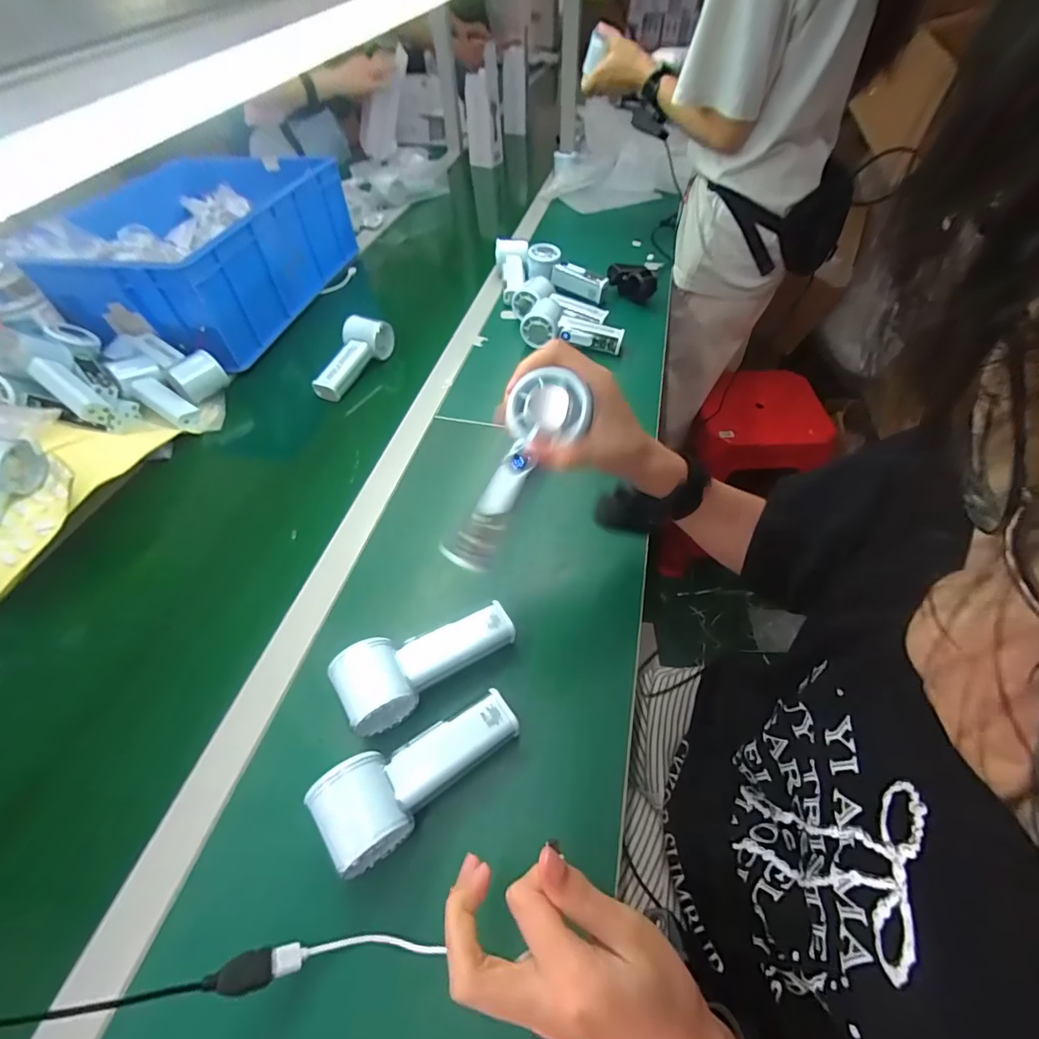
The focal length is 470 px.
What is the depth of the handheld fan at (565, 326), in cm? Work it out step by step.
Endpoints: (519, 321), (624, 330)
Real size ≈ 16.0 cm
Size in the image = √((624 - 519)² + (330 - 321)²) = 105 px
Depth = focal length · real size / size in the image = 470 · 16.0 / 105 = 71.6 cm
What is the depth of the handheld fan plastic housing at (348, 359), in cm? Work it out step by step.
Endpoints: (378, 320), (334, 403)
Real size ≈ 13.9 cm
Size in the image = √((378 - 334)² + (403 - 320)²) = 94 px
Depth = focal length · real size / size in the image = 470 · 13.9 / 94 = 69.5 cm
